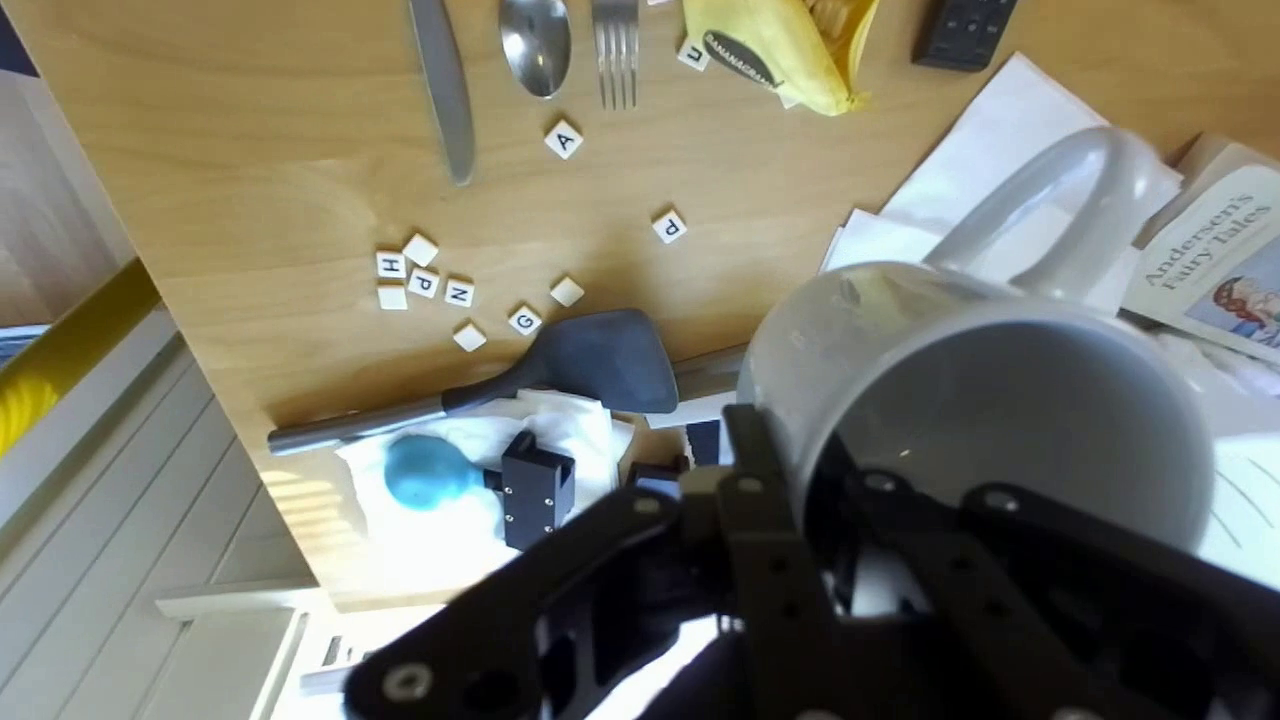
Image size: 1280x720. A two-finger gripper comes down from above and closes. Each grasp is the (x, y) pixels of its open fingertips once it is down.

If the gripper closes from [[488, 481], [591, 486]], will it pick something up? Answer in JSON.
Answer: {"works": true}

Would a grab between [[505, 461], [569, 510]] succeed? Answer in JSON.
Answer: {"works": false, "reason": "slips"}

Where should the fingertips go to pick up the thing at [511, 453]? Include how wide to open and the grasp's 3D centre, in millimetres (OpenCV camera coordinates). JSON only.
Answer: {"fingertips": [[491, 484], [587, 486]], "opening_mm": 82, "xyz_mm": [-90, 103, 627]}

